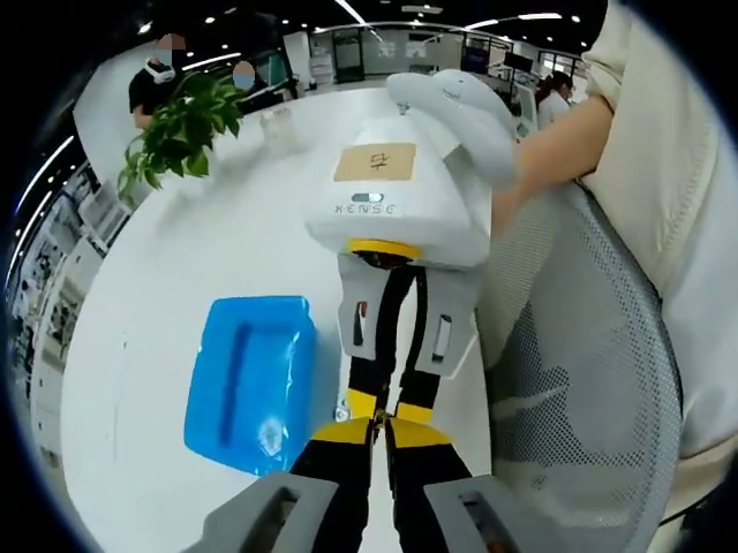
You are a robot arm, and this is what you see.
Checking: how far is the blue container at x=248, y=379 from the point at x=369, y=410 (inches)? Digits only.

6.5

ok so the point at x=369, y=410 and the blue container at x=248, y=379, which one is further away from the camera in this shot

blue container at x=248, y=379

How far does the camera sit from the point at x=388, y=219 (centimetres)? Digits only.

6.1

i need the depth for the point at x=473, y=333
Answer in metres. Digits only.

0.121

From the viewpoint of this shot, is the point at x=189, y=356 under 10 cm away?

no

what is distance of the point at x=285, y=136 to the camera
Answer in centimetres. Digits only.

46.8

